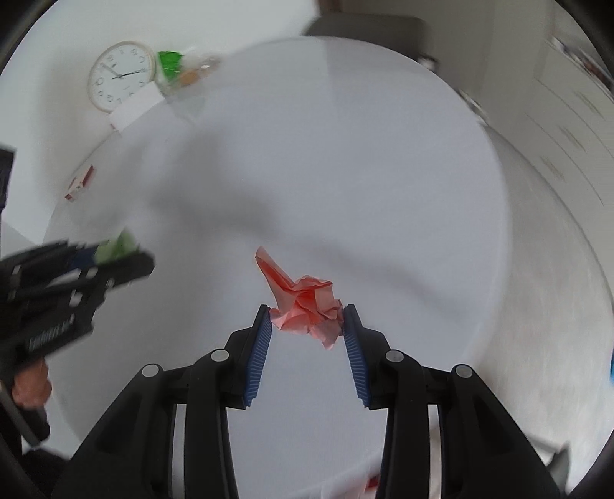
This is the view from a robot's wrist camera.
**Question:** Ranking the point at (463, 91) and the point at (482, 324) by distance from the camera, which comes out farther?
**Answer:** The point at (463, 91).

**Question:** Is the point at (127, 253) set back farther from the camera than the point at (126, 155)?
**Answer:** No.

**Question:** For this image, determine the depth of the point at (161, 348).
**Answer:** 21.1 centimeters.

**Question:** what is distance between the point at (482, 324) and the point at (127, 253)
**Answer:** 28.4 centimeters.

**Question:** Work out how far the point at (428, 217) is from the camera's viewpoint.
**Answer:** 22.1 centimeters.

**Question:** Quick one: depth of the point at (388, 180)?
**Answer:** 24.8 centimeters.

**Question:** How far from the point at (463, 91) is the point at (428, 217)?
**Answer:** 189.9 centimeters.

**Question:** Tell me the distance between the point at (388, 180) and the point at (126, 155).
**Answer:** 58.3 centimeters.

